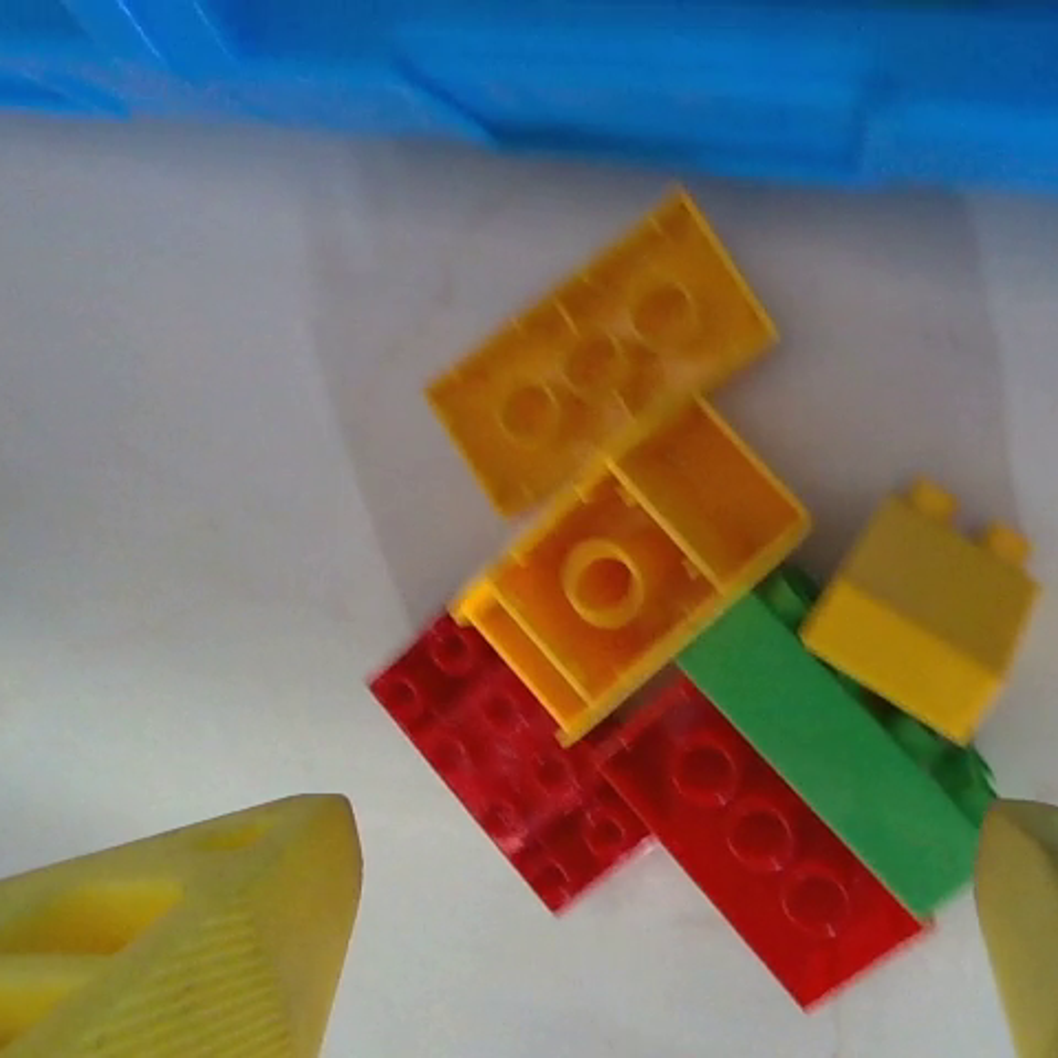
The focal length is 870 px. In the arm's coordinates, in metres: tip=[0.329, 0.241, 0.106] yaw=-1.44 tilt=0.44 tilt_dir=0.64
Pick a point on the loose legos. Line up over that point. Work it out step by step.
Loose legos: pixel (682, 640)
Spot straight below the gripper: (745, 693)
Error right in the picture ≈ -0.010 m
Error up in the picture ≈ 0.011 m
Picture right, in the arm's axes = (cos(yaw), sin(yaw)) = (cos(-1.44), sin(-1.44)) = (0.130, -0.991)
Picture up, in the arm's axes = (-sin(yaw), cos(yaw)) = (0.991, 0.130)
Move = error right · picture right + error up · picture up = -0.010 · (0.130, -0.991) + 0.011 · (0.991, 0.130) = (0.010, 0.011) m
Target = tip + move = (0.329, 0.241) + (0.010, 0.011) = (0.339, 0.252) m
Length of the move = √(0.010² + 0.011²) = 0.015 m
Lined up already (within 0.02 m)? 0.015 < 0.02, so yes
